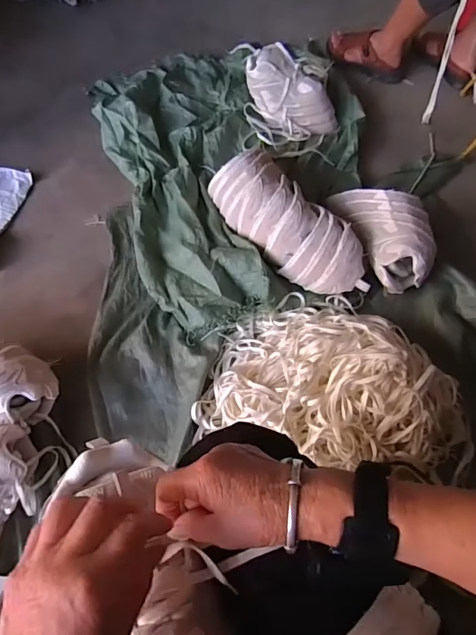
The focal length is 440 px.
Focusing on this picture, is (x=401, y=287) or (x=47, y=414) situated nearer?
(x=47, y=414)

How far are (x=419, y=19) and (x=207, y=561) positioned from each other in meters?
1.359

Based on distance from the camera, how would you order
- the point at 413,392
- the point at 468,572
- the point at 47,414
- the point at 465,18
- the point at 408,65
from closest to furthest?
the point at 468,572 → the point at 413,392 → the point at 47,414 → the point at 465,18 → the point at 408,65

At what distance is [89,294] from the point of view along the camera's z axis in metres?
1.001

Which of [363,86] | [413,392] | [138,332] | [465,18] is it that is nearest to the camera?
[413,392]

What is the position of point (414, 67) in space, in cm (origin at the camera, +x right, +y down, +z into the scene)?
(61.8, -87.2, 152.7)

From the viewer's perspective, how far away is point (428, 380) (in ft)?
2.495

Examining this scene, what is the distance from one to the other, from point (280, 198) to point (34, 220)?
666mm

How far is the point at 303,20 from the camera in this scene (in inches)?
70.42

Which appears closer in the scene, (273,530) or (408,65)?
(273,530)

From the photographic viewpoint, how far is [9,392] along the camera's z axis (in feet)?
2.396

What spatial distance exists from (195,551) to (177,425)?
19.26 inches

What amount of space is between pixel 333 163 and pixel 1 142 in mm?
964

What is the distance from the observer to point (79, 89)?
1357mm

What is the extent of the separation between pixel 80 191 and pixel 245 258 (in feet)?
1.841

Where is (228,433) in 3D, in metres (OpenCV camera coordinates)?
(-0.010, 0.126, 0.472)

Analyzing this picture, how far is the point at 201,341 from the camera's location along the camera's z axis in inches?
36.08

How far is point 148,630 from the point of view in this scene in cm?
32.8

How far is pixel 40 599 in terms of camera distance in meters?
0.247

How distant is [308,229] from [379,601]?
2.247ft

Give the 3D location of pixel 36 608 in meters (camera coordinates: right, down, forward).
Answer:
(-0.113, 0.162, 0.244)

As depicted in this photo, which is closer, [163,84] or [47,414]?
[47,414]

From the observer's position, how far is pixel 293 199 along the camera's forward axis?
0.925 metres
